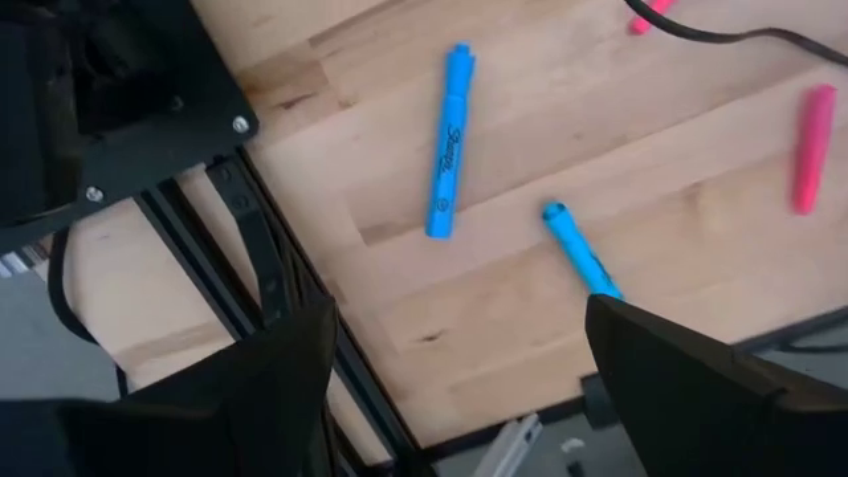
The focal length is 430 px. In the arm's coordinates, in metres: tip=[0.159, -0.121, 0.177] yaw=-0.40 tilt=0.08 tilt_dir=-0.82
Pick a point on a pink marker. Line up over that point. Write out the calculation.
Pink marker: pixel (819, 106)
Where the gripper would land: (422, 163)
Offset right in the picture ~ 0.255 m
Offset up in the picture ~ 0.035 m
Picture right, in the arm's axes = (cos(yaw), sin(yaw)) = (cos(-0.40), sin(-0.40)) = (0.921, -0.389)
Picture up, in the arm's axes = (-sin(yaw), cos(yaw)) = (0.389, 0.921)
Move = offset right * picture right + offset up * picture up = 0.255 * (0.921, -0.389) + 0.035 * (0.389, 0.921) = (0.248, -0.067) m
Goal = tip + move = (0.159, -0.121) + (0.248, -0.067) = (0.407, -0.188) m
Length of the move = sqrt(0.248**2 + (-0.067)**2) = 0.257 m
Lined up to begin with (within 0.02 m)? 0.257 >= 0.02, so no
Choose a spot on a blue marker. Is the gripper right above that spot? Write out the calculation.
Blue marker: pixel (460, 60)
Where the gripper would land: (422, 163)
Offset right in the picture ~ 0.023 m
Offset up in the picture ~ 0.064 m
Picture right, in the arm's axes = (cos(yaw), sin(yaw)) = (cos(-0.40), sin(-0.40)) = (0.921, -0.389)
Picture up, in the arm's axes = (-sin(yaw), cos(yaw)) = (0.389, 0.921)
Move = offset right * picture right + offset up * picture up = 0.023 * (0.921, -0.389) + 0.064 * (0.389, 0.921) = (0.046, 0.050) m
Goal = tip + move = (0.159, -0.121) + (0.046, 0.050) = (0.205, -0.071) m
Length of the move = sqrt(0.046**2 + 0.050**2) = 0.068 m
Lined up (within 0.02 m)? 0.068 >= 0.02, so no
